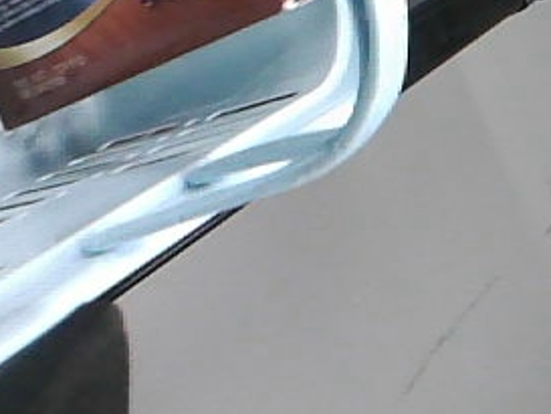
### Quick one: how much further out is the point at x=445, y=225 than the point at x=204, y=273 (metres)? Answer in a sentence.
Along the optical axis, the point at x=445, y=225 is offset behind the point at x=204, y=273 by 0.49 metres.

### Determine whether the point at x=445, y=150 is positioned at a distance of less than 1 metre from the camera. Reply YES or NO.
NO

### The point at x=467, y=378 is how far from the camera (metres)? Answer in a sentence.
The camera sees the point at x=467, y=378 at a depth of 2.03 metres.

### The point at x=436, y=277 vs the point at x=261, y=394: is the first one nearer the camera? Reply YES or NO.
NO

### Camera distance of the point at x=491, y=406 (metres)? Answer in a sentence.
Relative to the camera, the point at x=491, y=406 sits at a depth of 2.07 metres.

